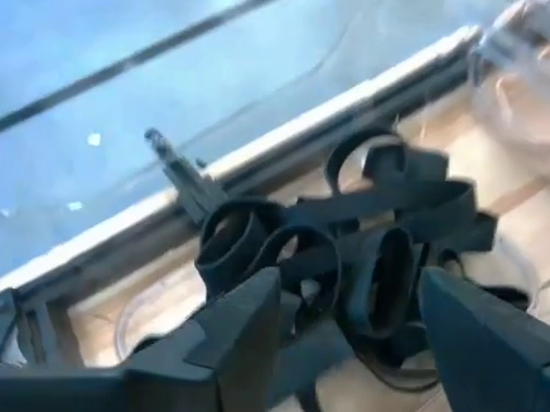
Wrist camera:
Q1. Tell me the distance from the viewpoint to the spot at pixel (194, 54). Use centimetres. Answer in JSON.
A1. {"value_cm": 163.6}

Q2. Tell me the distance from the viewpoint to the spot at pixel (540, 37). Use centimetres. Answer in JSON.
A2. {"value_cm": 27.6}

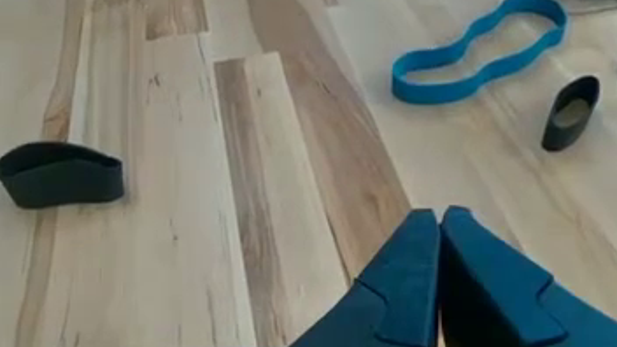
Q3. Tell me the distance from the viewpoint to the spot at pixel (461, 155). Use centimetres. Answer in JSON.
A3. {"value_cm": 31.5}

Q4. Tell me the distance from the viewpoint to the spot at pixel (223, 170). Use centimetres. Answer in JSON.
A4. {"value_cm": 32.2}

